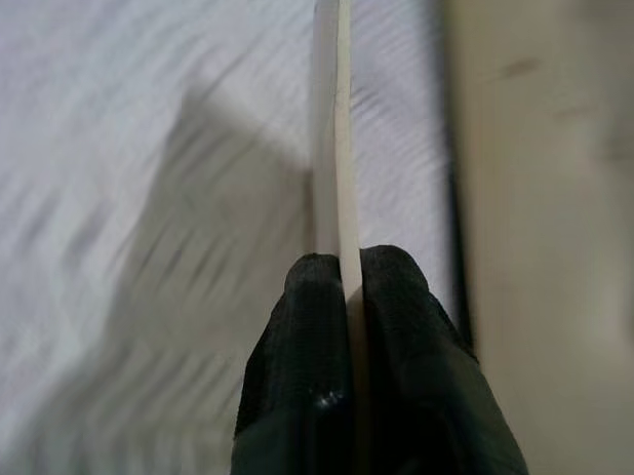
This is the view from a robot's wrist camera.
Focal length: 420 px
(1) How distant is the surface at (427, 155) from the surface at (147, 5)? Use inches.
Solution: 12
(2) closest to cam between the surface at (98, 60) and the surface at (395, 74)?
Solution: surface at (98, 60)
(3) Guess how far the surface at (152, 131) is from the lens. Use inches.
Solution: 9
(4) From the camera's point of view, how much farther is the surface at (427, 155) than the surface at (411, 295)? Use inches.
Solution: 15
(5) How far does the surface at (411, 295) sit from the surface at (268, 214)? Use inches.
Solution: 8
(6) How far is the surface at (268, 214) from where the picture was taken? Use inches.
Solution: 11
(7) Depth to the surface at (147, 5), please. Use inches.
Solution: 9
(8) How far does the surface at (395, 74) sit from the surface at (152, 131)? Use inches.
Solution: 11
